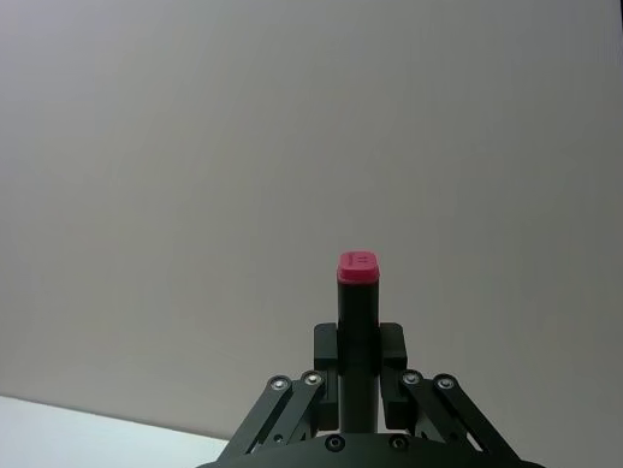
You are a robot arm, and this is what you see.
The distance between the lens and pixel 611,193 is 281 millimetres.
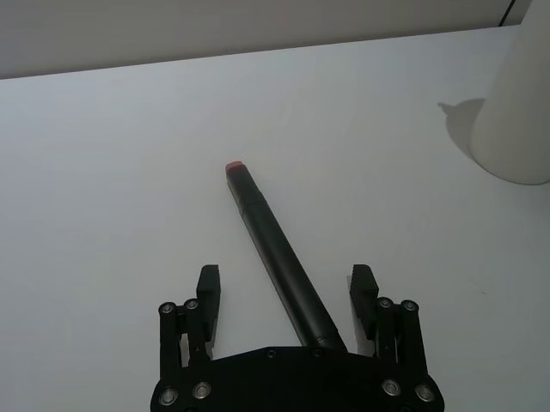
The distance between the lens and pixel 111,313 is 165 millimetres.
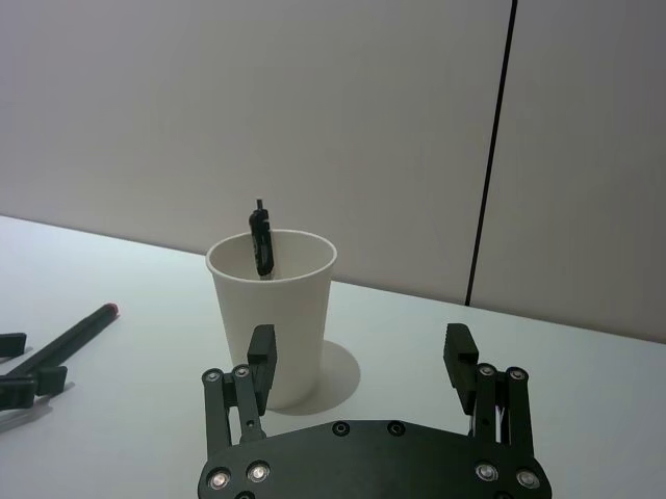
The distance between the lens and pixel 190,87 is 460 millimetres.
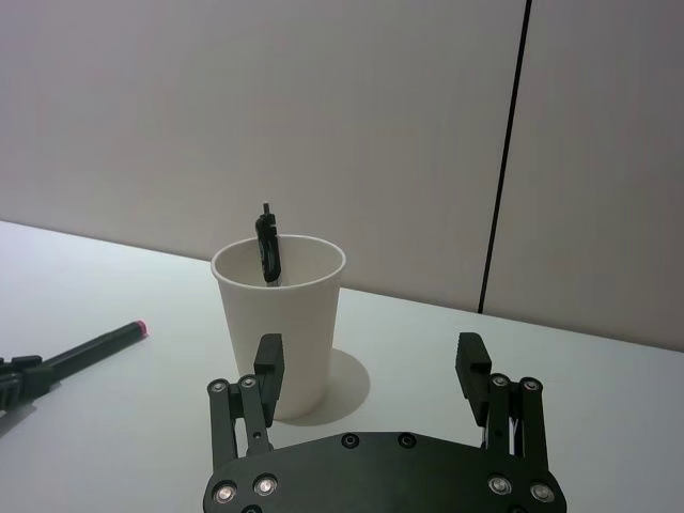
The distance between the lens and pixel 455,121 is 380 millimetres.
